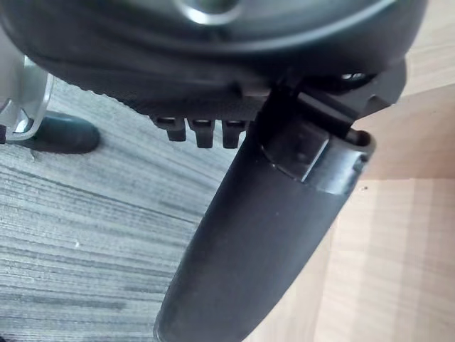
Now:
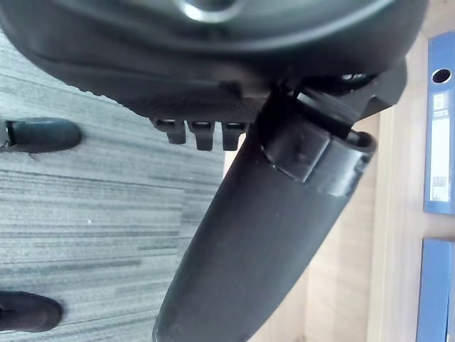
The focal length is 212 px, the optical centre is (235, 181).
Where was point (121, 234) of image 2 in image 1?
[110, 266]
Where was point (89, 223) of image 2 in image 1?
[76, 246]
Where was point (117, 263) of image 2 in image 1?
[95, 303]
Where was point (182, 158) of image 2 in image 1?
[201, 188]
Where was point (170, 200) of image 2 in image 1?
[176, 234]
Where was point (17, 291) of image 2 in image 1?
out of view
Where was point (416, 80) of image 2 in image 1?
out of view
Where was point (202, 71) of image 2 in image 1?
on the gripper
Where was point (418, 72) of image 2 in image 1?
out of view
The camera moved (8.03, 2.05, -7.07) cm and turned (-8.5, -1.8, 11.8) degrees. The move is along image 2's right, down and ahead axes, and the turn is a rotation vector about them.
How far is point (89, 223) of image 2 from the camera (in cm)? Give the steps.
Same point in image 1: (76, 246)
Lens distortion: small
With the camera's turn undone = (76, 246) rotated by (8.5, 1.8, -11.8) degrees = (105, 240)
Shift in y = 240 − 223 = 17 px
Pixels from centre = 240 − 181 = 59 px
Depth = (focal length × move down − pixels from centre × move ahead) / shift = (212 × 2.05 − 59 × (-7.07)) / 17 = (434.6 − (-417.13)) / 17 = 851.73 / 17 = 50.1 cm
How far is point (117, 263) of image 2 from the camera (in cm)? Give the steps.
Same point in image 1: (95, 303)
Lens distortion: small
With the camera's turn undone = (95, 303) rotated by (8.5, 1.8, -11.8) degrees = (137, 285)
Shift in y = 285 − 263 = 22 px
Pixels from centre = 285 − 181 = 104 px
Depth = (focal length × move down − pixels from centre × move ahead) / shift = (212 × 2.05 − 104 × (-7.07)) / 22 = (434.6 − (-735.28)) / 22 = 1169.88 / 22 = 53.2 cm
